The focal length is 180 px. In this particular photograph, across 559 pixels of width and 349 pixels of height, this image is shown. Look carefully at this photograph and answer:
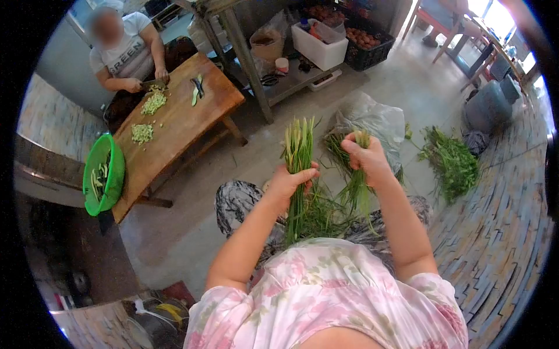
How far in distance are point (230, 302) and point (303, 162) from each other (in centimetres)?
28.6

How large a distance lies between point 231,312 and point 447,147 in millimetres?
1334

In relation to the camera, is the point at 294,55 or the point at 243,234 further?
the point at 294,55

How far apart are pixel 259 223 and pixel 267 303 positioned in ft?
0.531

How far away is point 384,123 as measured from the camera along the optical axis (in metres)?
0.790

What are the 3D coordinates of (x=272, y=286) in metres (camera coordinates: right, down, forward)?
(-0.022, 0.173, 0.240)

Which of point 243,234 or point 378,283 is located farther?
point 243,234

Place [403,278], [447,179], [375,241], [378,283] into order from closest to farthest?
1. [378,283]
2. [403,278]
3. [375,241]
4. [447,179]

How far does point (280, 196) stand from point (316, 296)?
7.68 inches

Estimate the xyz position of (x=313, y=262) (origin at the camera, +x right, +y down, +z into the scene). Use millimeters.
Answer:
(54, 173, 325)

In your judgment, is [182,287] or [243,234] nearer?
[243,234]

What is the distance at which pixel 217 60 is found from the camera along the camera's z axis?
2.628 ft

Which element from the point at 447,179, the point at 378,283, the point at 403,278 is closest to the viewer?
the point at 378,283

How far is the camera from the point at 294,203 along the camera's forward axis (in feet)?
1.284

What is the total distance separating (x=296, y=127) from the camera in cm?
32.8

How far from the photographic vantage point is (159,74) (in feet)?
2.103

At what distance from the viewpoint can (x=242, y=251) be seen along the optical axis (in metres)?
0.311

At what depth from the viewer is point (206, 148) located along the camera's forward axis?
0.772 metres

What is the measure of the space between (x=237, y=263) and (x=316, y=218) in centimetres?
58.7

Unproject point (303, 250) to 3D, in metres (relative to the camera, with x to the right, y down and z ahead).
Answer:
(0.035, 0.157, 0.352)

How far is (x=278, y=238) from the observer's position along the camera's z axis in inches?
18.76

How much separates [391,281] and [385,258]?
24.0cm

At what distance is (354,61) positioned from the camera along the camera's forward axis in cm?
79.1
